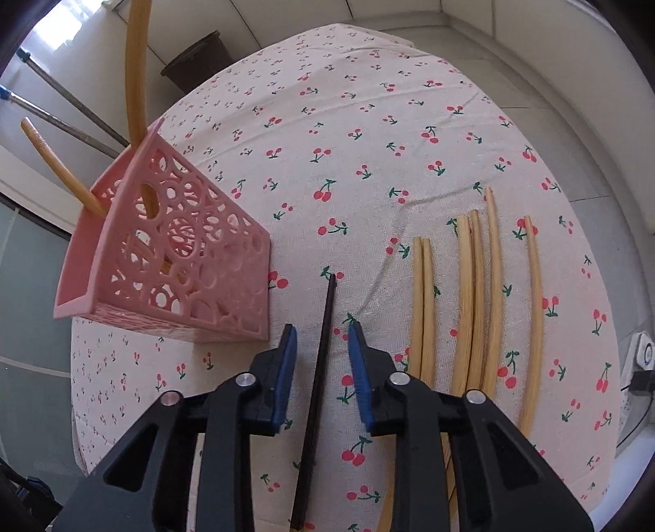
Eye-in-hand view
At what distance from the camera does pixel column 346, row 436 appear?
4.2 in
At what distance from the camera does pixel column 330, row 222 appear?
5.8 in
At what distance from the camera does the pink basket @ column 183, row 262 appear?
3.4 in
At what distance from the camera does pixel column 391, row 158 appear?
5.8 in
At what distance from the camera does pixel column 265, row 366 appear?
3.5 in
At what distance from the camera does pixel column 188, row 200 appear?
3.5 in
